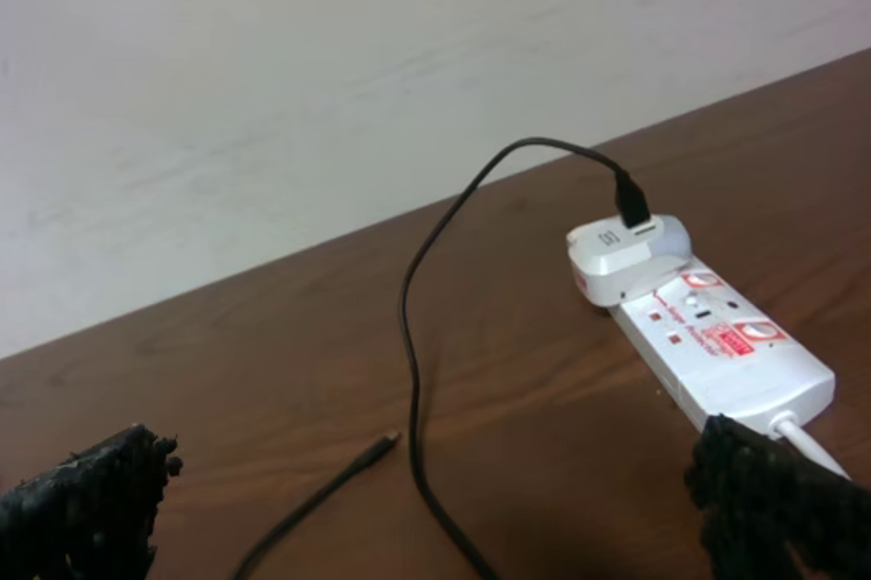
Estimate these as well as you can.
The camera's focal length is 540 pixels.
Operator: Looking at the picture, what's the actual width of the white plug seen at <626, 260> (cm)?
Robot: 7.0 centimeters
